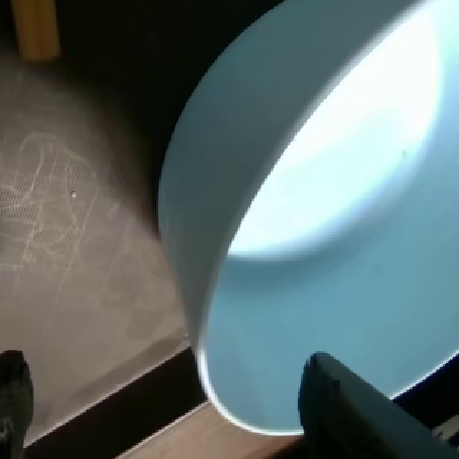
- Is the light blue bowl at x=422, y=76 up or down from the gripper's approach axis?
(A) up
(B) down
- (A)
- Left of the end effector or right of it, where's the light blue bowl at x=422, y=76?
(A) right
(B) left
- (A)
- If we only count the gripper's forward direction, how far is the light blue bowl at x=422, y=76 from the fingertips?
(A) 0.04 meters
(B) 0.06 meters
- (B)
